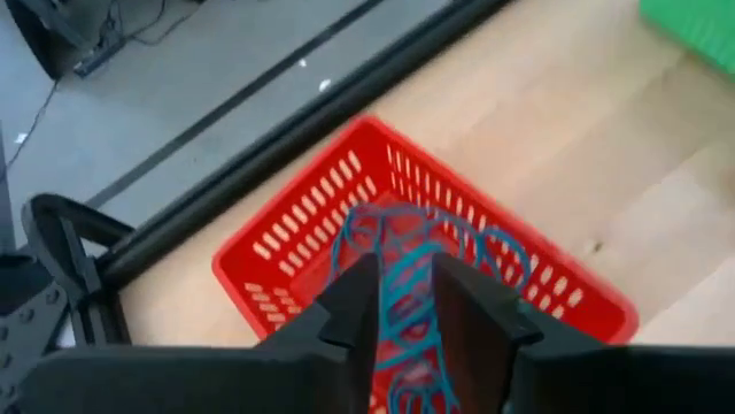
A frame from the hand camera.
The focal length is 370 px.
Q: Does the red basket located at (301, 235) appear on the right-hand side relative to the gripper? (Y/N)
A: N
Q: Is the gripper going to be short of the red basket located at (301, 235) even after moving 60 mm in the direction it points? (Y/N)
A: Y
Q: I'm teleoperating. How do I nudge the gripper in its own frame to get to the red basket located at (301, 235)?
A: left by 50 mm; down by 30 mm; forward by 97 mm
